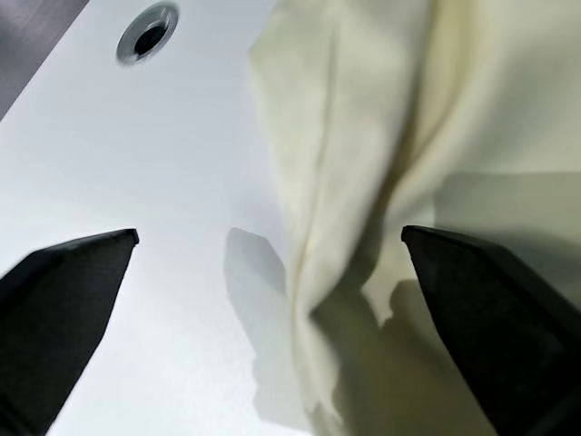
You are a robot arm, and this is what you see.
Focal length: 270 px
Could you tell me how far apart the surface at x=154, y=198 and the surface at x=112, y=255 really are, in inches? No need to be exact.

3 inches

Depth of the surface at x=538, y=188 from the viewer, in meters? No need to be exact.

0.10 meters

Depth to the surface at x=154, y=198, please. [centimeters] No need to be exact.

17 centimeters

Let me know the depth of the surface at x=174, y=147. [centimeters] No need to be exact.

17 centimeters

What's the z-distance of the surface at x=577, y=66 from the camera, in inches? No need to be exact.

4 inches

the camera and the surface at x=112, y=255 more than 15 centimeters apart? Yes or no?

no

